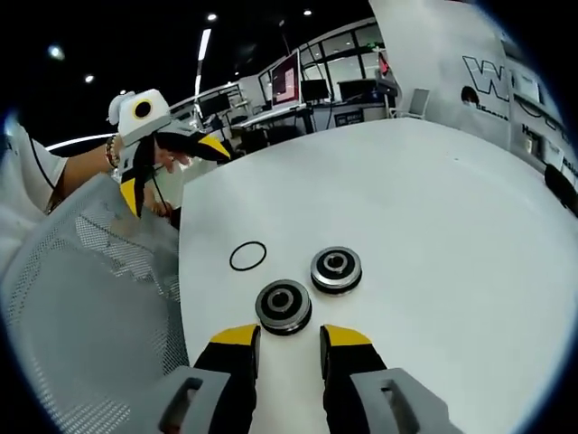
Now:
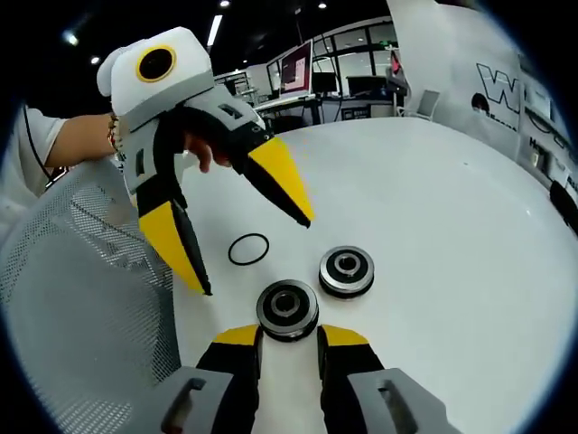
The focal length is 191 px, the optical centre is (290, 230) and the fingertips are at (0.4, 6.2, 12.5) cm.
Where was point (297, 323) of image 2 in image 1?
[292, 316]
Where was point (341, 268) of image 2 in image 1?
[330, 266]
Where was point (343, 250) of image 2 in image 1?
[332, 251]
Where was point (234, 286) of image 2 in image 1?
[235, 289]
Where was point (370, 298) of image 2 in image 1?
[360, 293]
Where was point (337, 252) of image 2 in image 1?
[326, 253]
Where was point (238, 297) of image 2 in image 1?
[239, 299]
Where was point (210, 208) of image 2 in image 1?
[211, 220]
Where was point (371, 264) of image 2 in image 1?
[358, 261]
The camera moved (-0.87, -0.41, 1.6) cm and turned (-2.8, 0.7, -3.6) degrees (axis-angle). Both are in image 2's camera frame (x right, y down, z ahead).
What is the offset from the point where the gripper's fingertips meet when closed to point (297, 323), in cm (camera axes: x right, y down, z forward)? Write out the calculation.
Same point in image 1: (292, 316)
Lens distortion: small
Without the rotation = (292, 316) rotated by (2.8, -0.7, 3.6) degrees = (285, 305)
Disparity in y = 305 − 323 = -18 px
Pixels from centre = 305 − 230 = 75 px
Depth = (focal length × move down − pixels from centre × move ahead) ÷ disparity = (191 × (-0.41) − 75 × 1.6) ÷ (-18) = (-78.31 − 120) ÷ (-18) = -198.31 ÷ (-18) = 11.0 cm
Right of the camera ≈ 0.4 cm
Down from the camera ≈ 5.8 cm
From the fingertips = (right, down, depth) − fingertips = (0.4, 5.8, 11.0) − (0.4, 6.2, 12.5) = (0.0, -0.4, -1.5) cm
Is that point where the fingertips would close? yes
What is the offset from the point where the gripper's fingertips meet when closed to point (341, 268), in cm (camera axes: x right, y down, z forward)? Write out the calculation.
Same point in image 1: (330, 266)
Lens distortion: small
Without the rotation = (330, 266) rotated by (2.8, -0.7, 3.6) degrees = (325, 259)
Disparity in x = 325 − 341 = -16 px
Pixels from centre = 325 − 290 = 35 px
Depth = (focal length × move right − pixels from centre × move ahead) ÷ disparity = (191 × (-0.87) − 35 × 1.6) ÷ (-16) = (-166.17 − 56) ÷ (-16) = -222.17 ÷ (-16) = 13.9 cm
Right of the camera ≈ 3.8 cm
Down from the camera ≈ 2.9 cm
From the fingertips = (right, down, depth) − fingertips = (3.8, 2.9, 13.9) − (0.4, 6.2, 12.5) = (3.4, -3.3, 1.4) cm
Is that point where the fingertips would close? no
